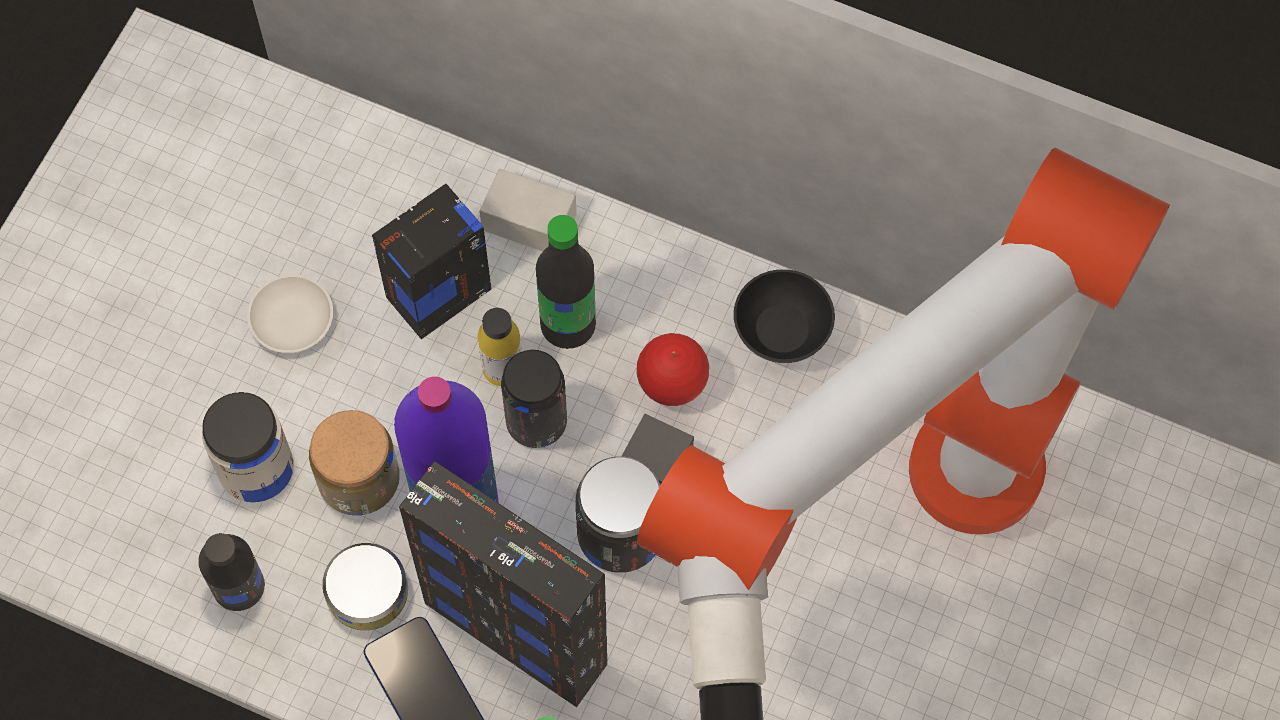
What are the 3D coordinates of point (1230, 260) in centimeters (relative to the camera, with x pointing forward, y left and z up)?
(259.0, -64.7, 10.9)

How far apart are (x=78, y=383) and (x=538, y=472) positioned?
0.50 meters

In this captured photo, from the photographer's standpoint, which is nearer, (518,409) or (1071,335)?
(1071,335)

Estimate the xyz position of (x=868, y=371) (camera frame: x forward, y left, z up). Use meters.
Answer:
(2.137, -0.207, -0.010)

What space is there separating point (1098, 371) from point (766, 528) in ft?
3.12

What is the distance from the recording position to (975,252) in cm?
282.3

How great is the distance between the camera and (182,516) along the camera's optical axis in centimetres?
245.9

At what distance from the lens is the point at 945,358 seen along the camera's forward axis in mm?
2121

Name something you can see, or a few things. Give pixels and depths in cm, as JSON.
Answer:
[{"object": "bottle", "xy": [231, 572], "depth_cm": 233.2}]

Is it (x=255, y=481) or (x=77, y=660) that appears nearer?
(x=255, y=481)

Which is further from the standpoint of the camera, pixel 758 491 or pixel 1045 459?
pixel 1045 459

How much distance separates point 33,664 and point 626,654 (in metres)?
1.04

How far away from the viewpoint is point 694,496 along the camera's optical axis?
2151 millimetres

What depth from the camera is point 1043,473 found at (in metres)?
2.45

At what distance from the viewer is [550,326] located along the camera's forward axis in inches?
98.21

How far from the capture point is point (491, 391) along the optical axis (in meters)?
2.52

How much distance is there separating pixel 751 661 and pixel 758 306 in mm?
526

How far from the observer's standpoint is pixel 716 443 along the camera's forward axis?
8.182 ft
